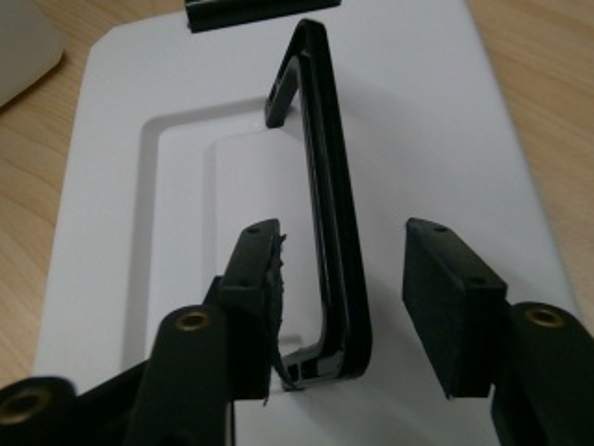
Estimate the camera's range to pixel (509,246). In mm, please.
Roughly 139 millimetres.

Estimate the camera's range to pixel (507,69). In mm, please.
Roughly 185 millimetres.

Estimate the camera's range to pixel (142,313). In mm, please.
Roughly 146 millimetres.

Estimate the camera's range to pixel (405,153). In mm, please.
Roughly 158 millimetres.

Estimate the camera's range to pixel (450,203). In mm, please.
Roughly 146 millimetres.

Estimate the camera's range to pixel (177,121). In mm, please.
Roughly 175 millimetres.

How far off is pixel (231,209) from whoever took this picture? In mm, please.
Roughly 158 millimetres.

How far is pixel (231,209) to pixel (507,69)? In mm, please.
Roughly 143 millimetres.

